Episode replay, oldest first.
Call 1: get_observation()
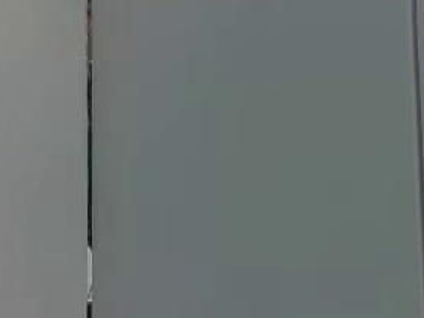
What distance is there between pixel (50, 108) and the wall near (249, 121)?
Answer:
Somewhere around 10.1 inches.
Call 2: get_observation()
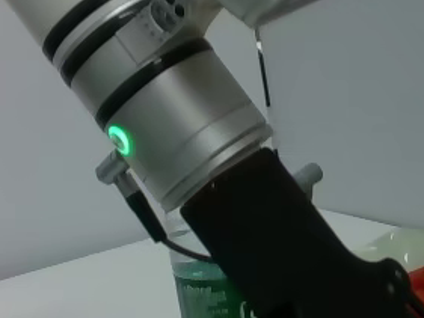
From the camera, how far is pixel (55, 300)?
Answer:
Its depth is about 31.3 inches.
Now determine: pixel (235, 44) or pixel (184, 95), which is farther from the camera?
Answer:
I'd go with pixel (235, 44).
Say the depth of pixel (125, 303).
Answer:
29.6 inches.
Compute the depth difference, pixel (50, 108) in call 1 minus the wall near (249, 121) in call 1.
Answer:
Around 7.7 inches deeper.
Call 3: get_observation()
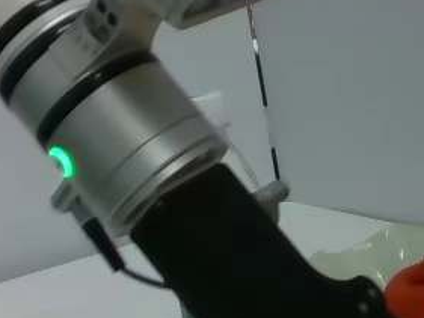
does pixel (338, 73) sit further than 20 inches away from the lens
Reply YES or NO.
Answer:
YES
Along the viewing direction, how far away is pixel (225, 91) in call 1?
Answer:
Maybe 25.8 inches.
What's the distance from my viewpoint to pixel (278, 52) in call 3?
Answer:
Roughly 37.4 inches.
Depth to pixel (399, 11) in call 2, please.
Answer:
Pixel (399, 11) in call 2 sits about 30.2 inches away.
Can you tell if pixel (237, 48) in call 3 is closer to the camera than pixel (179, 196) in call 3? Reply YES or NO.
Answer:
NO
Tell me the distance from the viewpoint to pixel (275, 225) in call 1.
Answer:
It's roughly 23.6 inches from the lens.
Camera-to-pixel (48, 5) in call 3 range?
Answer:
Estimated at 13.7 inches.
